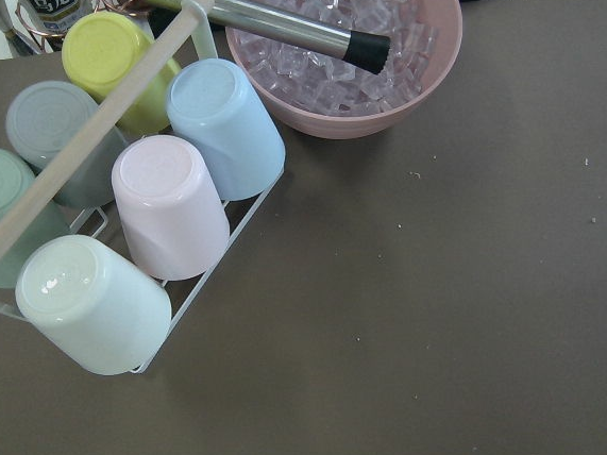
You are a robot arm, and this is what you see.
Find the distance between the tape at pixel (426, 275) and the camera. [centimetres] Digits only. -> tape not found
What distance is the pink ice bowl at pixel (354, 125) from the camera at? [centimetres] Digits only. -> 41.4
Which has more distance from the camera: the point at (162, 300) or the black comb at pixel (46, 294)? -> not visible
